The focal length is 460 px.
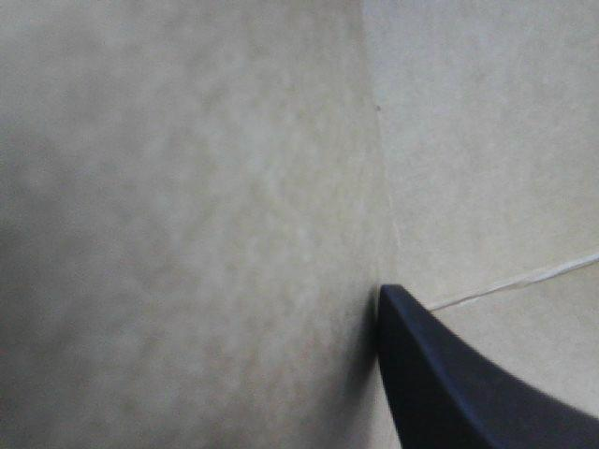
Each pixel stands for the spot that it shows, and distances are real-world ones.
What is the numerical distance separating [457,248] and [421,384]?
0.542ft

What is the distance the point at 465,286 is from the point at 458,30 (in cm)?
12.8

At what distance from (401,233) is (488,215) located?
0.156 ft

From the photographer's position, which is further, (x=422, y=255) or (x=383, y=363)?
(x=422, y=255)

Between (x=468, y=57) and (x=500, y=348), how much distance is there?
151 millimetres

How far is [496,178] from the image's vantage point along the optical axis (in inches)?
9.42

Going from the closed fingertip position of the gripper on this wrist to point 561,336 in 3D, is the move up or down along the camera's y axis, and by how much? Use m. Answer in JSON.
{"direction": "down", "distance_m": 0.041}

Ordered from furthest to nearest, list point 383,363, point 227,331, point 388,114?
point 388,114 > point 383,363 > point 227,331

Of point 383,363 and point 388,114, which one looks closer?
point 383,363

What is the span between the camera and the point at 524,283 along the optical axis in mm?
246

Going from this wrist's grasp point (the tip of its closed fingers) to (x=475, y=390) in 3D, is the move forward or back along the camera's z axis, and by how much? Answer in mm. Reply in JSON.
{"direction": "back", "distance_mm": 48}

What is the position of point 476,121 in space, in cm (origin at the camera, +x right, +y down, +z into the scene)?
(9.1, -4.0, 23.4)

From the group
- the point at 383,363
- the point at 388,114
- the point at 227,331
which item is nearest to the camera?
the point at 227,331

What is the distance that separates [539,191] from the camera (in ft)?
0.80

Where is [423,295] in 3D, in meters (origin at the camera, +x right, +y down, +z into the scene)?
(0.065, 0.048, 0.237)

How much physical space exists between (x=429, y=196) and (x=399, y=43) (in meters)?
0.08

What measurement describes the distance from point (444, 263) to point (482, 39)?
11.1 centimetres

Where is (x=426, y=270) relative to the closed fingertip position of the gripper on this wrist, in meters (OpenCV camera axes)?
(0.065, 0.004, 0.117)

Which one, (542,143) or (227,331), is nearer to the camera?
(227,331)

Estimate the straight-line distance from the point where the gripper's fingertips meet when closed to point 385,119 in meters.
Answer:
0.13

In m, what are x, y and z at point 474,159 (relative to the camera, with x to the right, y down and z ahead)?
(0.091, -0.021, 0.236)

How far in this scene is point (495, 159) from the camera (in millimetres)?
238

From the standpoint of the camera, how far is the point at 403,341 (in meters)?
0.10

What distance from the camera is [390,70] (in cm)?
22.2

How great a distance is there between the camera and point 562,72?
0.23 meters

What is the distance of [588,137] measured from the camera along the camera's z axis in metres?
0.24

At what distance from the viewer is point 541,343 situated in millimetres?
251
